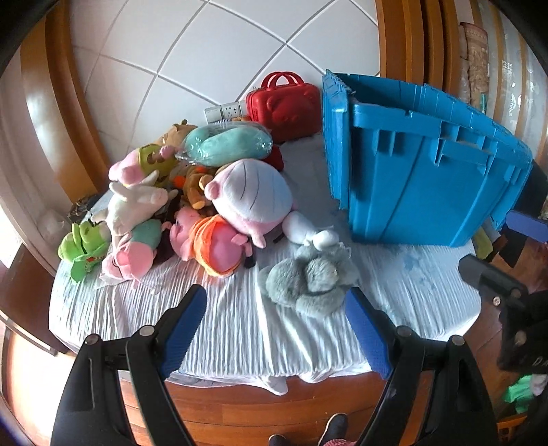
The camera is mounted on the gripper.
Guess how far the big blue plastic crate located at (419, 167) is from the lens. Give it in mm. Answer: 252 mm
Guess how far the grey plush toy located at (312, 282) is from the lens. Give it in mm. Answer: 312 mm
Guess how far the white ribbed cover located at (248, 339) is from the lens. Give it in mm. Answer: 320 mm
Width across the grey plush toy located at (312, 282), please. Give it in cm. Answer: 14.4 cm
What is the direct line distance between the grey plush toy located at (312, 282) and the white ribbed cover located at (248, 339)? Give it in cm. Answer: 14.6 cm
